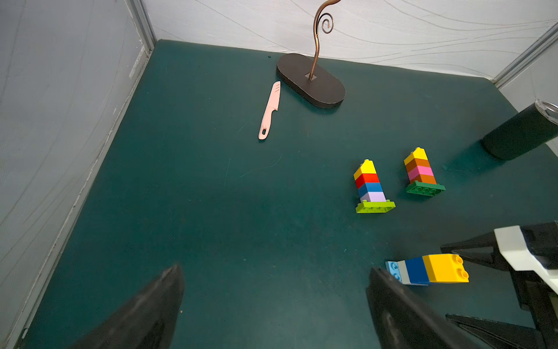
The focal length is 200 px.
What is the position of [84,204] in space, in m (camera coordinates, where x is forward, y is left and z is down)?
(0.329, 0.323, 0.056)

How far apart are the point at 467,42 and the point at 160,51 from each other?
0.913m

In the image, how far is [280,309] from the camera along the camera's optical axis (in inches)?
11.41

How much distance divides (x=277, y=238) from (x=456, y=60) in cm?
79.8

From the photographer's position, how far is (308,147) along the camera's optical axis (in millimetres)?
443

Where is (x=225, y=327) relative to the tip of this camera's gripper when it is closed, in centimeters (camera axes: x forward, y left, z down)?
(17.8, 7.1, 15.6)

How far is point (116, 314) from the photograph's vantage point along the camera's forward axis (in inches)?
2.74

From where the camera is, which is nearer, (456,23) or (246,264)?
(246,264)

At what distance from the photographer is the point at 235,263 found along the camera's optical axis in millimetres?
312

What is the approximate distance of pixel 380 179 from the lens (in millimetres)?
422

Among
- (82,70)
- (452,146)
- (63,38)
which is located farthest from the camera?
(452,146)

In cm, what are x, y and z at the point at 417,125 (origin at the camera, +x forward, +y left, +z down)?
(52.2, -38.0, -11.0)

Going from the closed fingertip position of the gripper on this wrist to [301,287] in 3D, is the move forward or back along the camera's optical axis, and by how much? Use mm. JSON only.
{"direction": "forward", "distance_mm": 211}

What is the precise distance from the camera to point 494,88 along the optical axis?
659 millimetres

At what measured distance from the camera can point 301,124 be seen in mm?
473

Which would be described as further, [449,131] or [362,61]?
[362,61]

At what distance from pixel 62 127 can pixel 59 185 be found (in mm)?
95

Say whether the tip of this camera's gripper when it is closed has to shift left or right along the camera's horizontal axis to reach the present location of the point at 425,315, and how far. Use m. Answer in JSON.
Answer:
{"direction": "right", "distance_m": 0.048}

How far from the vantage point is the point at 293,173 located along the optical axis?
1.327 ft

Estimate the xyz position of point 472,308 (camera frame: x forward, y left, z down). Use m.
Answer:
(0.321, -0.324, 0.214)

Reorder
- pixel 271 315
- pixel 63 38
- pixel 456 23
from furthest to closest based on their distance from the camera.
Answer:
1. pixel 456 23
2. pixel 63 38
3. pixel 271 315

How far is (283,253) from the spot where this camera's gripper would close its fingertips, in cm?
24.6

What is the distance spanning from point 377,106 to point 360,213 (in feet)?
1.033

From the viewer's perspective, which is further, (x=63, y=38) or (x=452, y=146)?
(x=452, y=146)

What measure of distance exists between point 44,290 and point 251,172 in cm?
34.1

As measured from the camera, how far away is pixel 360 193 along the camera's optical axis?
39.0 cm

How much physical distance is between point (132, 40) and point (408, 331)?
729mm
